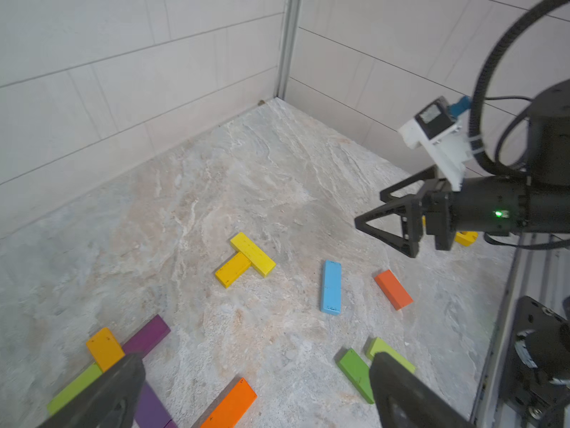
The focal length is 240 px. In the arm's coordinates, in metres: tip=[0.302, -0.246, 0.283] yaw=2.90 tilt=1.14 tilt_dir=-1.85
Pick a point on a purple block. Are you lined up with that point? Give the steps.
Purple block: at (153, 332)
Where the gripper would land, going straight down: (244, 406)
Gap right in the picture ≈ -0.130 m
Gap up in the picture ≈ 0.079 m
Picture right, in the arm's axes = (cos(yaw), sin(yaw)) = (cos(2.90), sin(2.90)) = (-0.971, 0.239)
Picture up, in the arm's axes = (-sin(yaw), cos(yaw)) = (-0.239, -0.971)
Move = gap right * picture right + gap up * picture up = -0.130 * (-0.971, 0.239) + 0.079 * (-0.239, -0.971) = (0.107, -0.108) m
Target = tip + move = (0.302, -0.246) + (0.107, -0.108) = (0.409, -0.354) m
Distance to move = sqrt(0.107^2 + (-0.108)^2) = 0.152 m
Lined up (within 0.02 m)? 0.152 >= 0.02, so no
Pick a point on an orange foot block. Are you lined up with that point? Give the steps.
Orange foot block: at (400, 299)
Where the gripper would land, going straight down: (244, 406)
Gap right in the picture ≈ 0.251 m
Gap up in the picture ≈ 0.133 m
Picture right, in the arm's axes = (cos(yaw), sin(yaw)) = (cos(2.90), sin(2.90)) = (-0.971, 0.239)
Picture up, in the arm's axes = (-sin(yaw), cos(yaw)) = (-0.239, -0.971)
Move = gap right * picture right + gap up * picture up = 0.251 * (-0.971, 0.239) + 0.133 * (-0.239, -0.971) = (-0.276, -0.069) m
Target = tip + move = (0.302, -0.246) + (-0.276, -0.069) = (0.026, -0.315) m
Distance to move = sqrt((-0.276)^2 + (-0.069)^2) = 0.284 m
Lined up (within 0.02 m)? 0.284 >= 0.02, so no
